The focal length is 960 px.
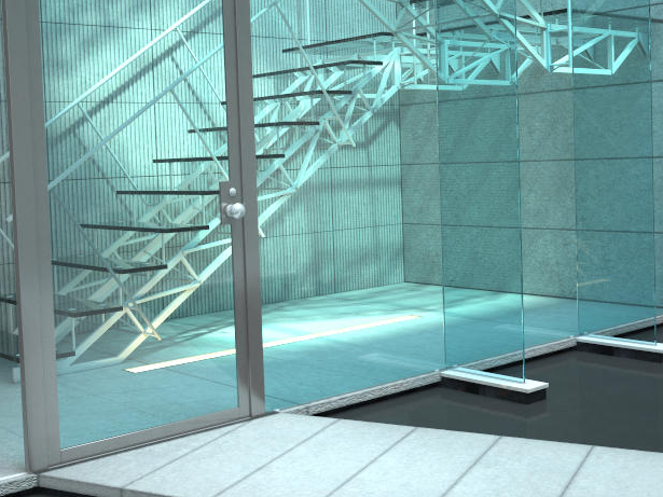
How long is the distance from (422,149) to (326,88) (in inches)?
21.6

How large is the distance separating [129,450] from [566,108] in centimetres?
259

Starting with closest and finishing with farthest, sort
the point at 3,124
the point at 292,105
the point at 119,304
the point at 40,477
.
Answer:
the point at 40,477 → the point at 119,304 → the point at 292,105 → the point at 3,124

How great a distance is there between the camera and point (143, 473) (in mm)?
2690

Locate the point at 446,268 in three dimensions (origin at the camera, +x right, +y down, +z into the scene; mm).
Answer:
(459, 80, 3870)

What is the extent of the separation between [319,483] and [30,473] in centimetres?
83

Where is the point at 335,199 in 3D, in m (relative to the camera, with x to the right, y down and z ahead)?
(0.01, -0.18, 3.47)

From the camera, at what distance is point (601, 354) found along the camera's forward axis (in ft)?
14.5

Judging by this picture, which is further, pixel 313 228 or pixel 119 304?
pixel 313 228

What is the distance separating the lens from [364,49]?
3.54 m

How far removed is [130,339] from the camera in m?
2.92

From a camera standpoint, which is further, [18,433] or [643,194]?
[643,194]

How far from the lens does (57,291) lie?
2743 mm

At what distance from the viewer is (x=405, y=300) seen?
375cm

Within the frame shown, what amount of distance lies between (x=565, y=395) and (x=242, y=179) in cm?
151

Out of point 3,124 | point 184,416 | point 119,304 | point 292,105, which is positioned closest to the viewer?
point 119,304

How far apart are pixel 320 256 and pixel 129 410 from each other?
0.90m

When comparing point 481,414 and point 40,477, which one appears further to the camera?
point 481,414

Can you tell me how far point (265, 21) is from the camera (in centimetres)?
321

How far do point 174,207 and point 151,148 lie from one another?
0.20 m

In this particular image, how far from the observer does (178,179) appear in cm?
301

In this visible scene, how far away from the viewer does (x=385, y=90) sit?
3623 mm

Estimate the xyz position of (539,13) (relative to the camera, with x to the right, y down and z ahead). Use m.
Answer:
(0.92, -1.04, 4.26)
